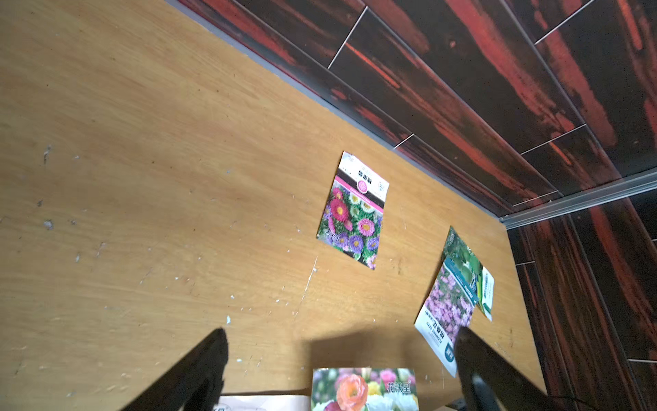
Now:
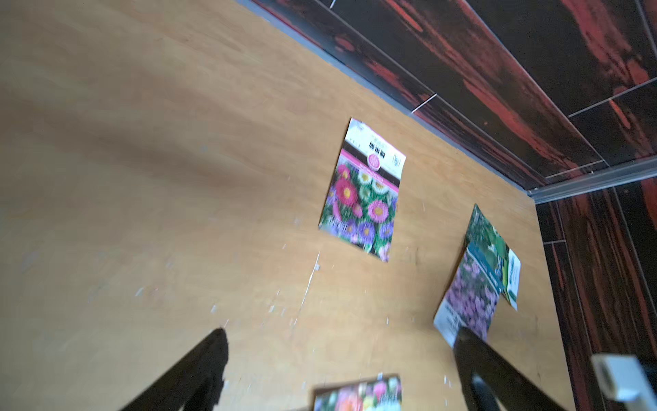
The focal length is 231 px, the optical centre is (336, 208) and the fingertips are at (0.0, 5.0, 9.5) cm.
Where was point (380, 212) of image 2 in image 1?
[367, 228]
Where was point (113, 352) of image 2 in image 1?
[156, 323]
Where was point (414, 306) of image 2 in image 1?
[397, 310]
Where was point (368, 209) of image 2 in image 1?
[358, 225]
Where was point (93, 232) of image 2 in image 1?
[145, 230]
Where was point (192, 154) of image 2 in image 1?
[219, 175]
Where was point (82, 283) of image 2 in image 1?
[136, 269]
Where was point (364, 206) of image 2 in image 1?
[354, 222]
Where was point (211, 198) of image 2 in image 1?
[233, 209]
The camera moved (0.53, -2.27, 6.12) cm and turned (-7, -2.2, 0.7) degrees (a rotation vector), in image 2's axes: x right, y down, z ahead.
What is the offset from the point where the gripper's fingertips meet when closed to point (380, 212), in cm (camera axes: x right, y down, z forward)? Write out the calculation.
In image 1: (367, 228)
Lens distortion: small, but non-square pixels can throw off triangulation
Depth ≈ 33.2 cm
Right of the camera = (x - centre x) · depth / focal length = (380 - 336) · 33.2 / 231 = 6.3 cm
Down from the camera = (y - centre y) · depth / focal length = (212 - 208) · 33.2 / 231 = 0.6 cm
Offset = (right, down, depth) - fingertips = (6.3, 0.6, 33.2) - (0.0, 5.0, 9.5) = (6.3, -4.4, 23.7) cm
Would the fingertips close on that exact spot? no
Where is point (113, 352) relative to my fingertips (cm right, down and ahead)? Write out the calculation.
In image 1: (156, 323)
Lens distortion: small
With the camera's turn undone = (156, 323) rotated by (7, 2.2, -0.7) degrees = (179, 289)
Disparity in x = 179 - 113 = 66 px
Pixels from centre = 179 - 336 = -157 px
Depth = (focal length · move right - pixels from centre · move ahead) / disparity = (231 · 0.53 - (-157) · 6.12) / 66 = (122.43 - (-960.84)) / 66 = 1083.27 / 66 = 16.4 cm
Right of the camera ≈ -16.0 cm
Down from the camera ≈ 9.6 cm
Offset = (right, down, depth) - fingertips = (-16.0, 9.6, 16.4) - (0.0, 5.0, 9.5) = (-16.0, 4.6, 6.9) cm
Would the fingertips close on that exact spot? no
